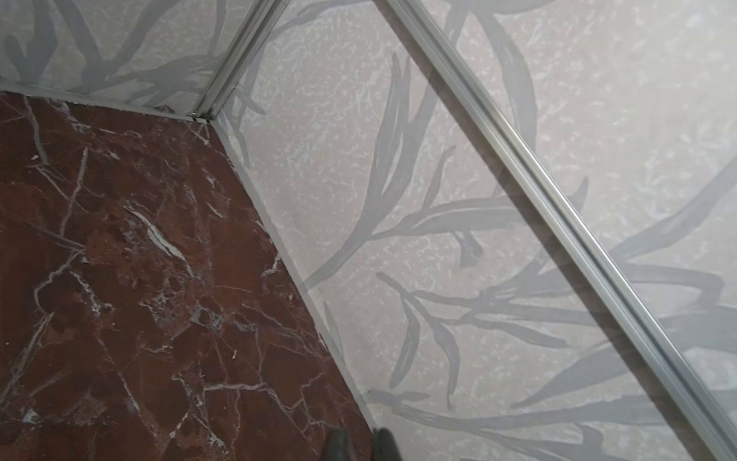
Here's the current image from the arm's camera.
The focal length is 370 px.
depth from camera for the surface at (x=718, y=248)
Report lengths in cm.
38.2 centimeters

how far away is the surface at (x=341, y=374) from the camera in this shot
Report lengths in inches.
22.9 inches

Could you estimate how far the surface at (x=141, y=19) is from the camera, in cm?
54.5 centimeters

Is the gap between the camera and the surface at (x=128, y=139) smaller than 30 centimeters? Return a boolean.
false

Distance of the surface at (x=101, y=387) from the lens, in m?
0.351 meters

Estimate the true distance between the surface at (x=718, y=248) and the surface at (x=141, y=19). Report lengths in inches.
30.6 inches

